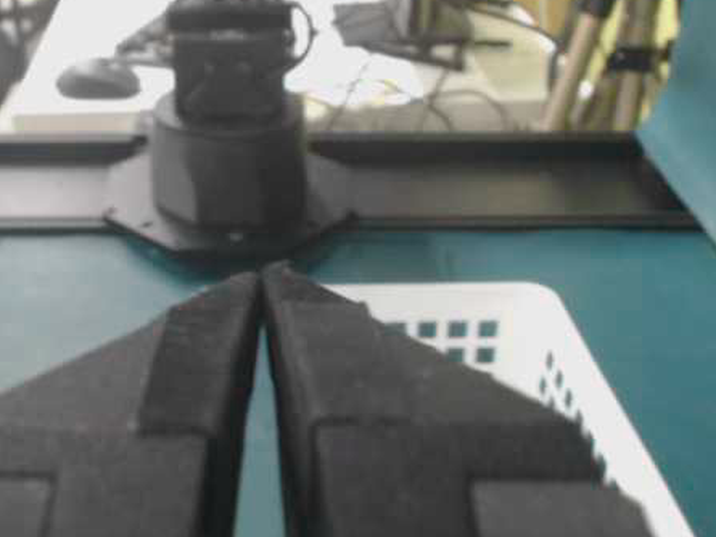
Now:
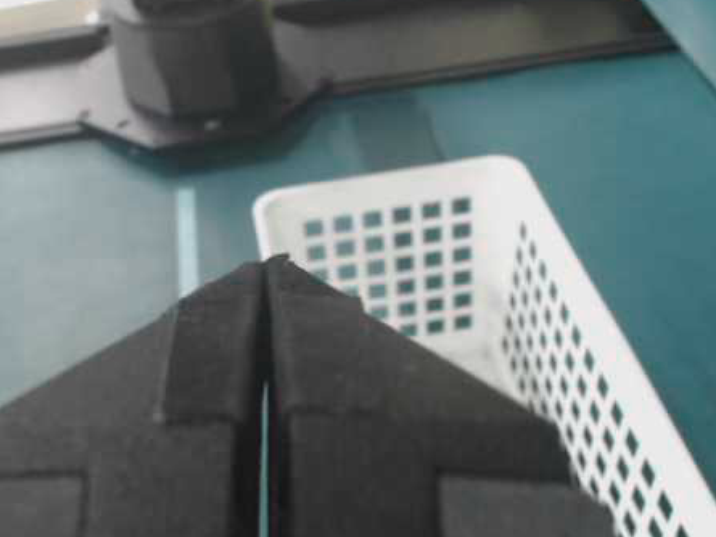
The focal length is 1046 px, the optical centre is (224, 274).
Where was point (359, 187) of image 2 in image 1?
[385, 297]
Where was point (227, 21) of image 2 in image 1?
[265, 138]
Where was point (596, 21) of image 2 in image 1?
[620, 196]
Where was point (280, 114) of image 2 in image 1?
[305, 236]
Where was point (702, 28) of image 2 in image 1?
out of view
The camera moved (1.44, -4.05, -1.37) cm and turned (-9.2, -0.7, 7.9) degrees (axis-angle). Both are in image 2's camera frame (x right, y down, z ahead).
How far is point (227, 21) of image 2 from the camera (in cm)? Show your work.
Match in image 1: (265, 138)
Lens distortion: small
Corrected for the turn = (265, 138) rotated by (9.2, 0.7, -7.9) degrees = (248, -43)
Disparity in y = -43 - 21 = -64 px
Pixels from centre = -43 - 274 = -317 px
Depth = (focal length × move down - pixels from centre × move ahead) / disparity = (1046 × (-4.05) - (-317) × (-1.37)) / (-64) = (-4236.3 - 434.29) / (-64) = -4670.59 / (-64) = 73.0 cm
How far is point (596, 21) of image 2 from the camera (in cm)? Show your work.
Match in image 1: (620, 196)
Lens distortion: small
Corrected for the turn = (620, 196) rotated by (9.2, 0.7, -7.9) degrees = (620, -34)
Disparity in y = -34 - 21 = -55 px
Pixels from centre = -34 - 274 = -308 px
Depth = (focal length × move down - pixels from centre × move ahead) / disparity = (1046 × (-4.05) - (-308) × (-1.37)) / (-55) = (-4236.3 - 421.96) / (-55) = -4658.26 / (-55) = 84.7 cm
